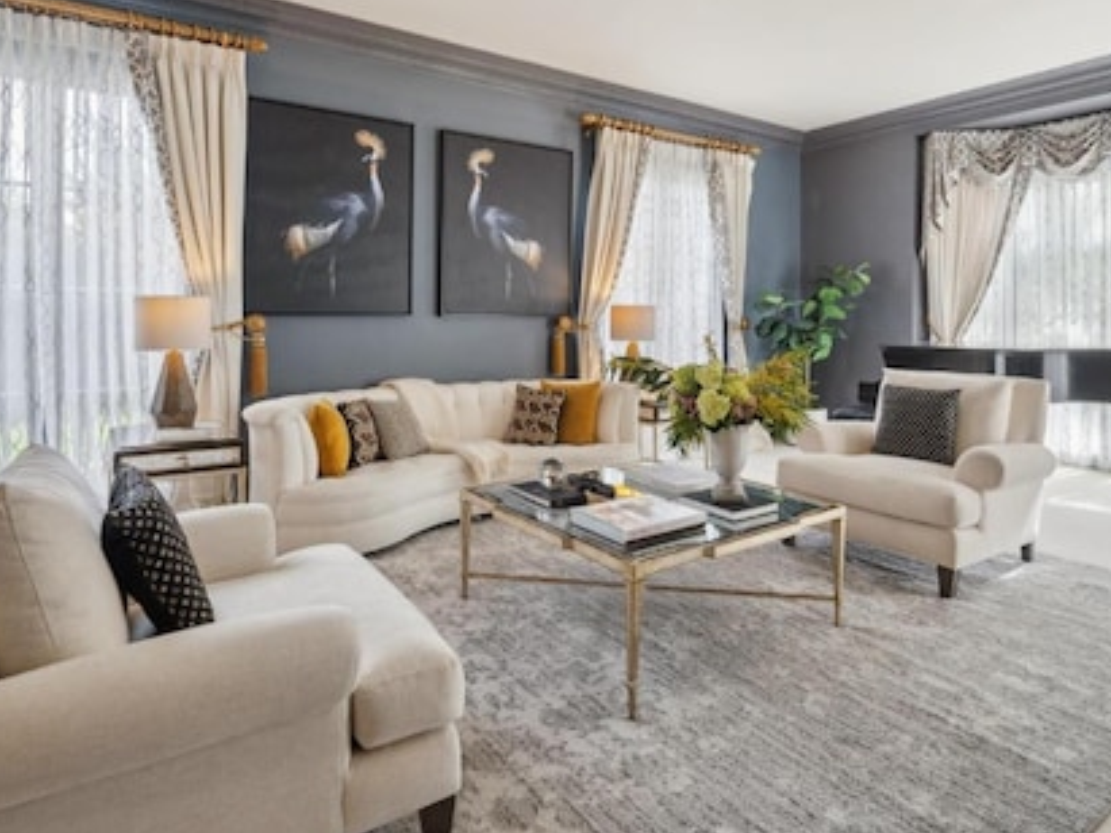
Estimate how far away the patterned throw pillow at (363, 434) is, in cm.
397.1
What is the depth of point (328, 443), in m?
3.74
